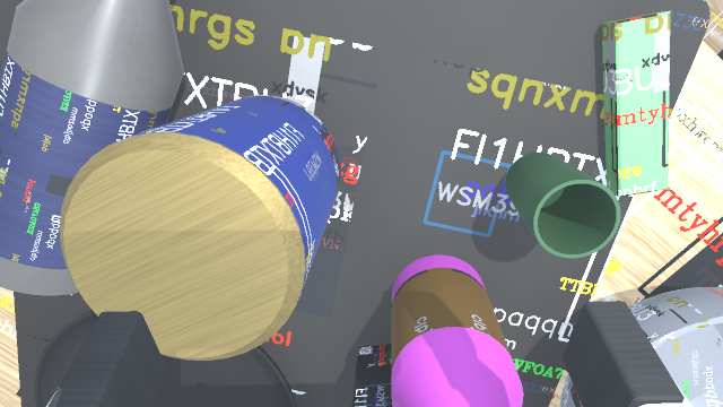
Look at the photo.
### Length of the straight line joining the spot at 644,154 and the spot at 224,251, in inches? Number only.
7

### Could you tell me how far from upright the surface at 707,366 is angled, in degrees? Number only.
90

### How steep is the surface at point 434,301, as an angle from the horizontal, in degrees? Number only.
90

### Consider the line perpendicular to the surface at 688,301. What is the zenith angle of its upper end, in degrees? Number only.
79

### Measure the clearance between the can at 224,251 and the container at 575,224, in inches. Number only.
3

